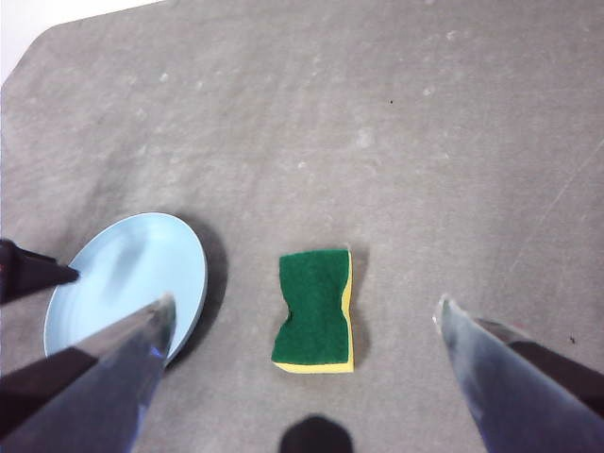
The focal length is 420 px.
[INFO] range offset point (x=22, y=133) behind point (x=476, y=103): 11.4 inches.
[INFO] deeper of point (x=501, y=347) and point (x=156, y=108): Point (x=156, y=108).
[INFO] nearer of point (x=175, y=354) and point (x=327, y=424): Point (x=327, y=424).
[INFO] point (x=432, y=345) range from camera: 13.5 inches.
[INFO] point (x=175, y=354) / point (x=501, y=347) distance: 14.2 inches.
